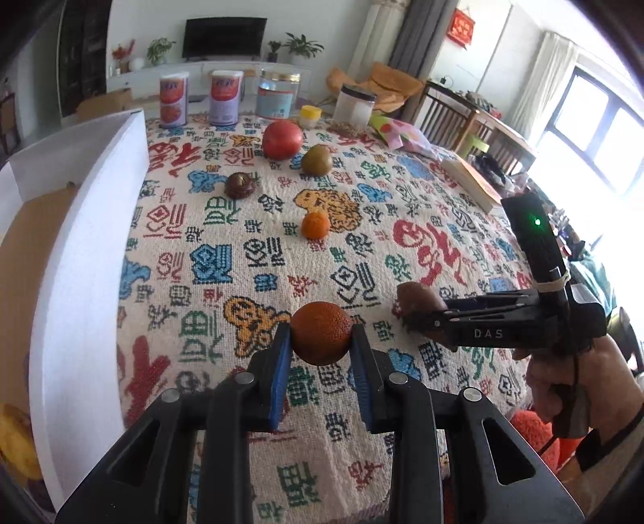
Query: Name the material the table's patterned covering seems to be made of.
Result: Woven fabric
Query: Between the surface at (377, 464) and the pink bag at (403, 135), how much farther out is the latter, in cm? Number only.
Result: 36.3
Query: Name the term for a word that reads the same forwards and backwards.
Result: A palindrome
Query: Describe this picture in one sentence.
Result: A black gripper holds a round orange-brown fruit over a table covered with a colorful patterned cloth, with more fruit and canisters on it, a white box to the left and a hand holding another device on the right.
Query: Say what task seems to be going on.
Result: Picking up fruit with grippers
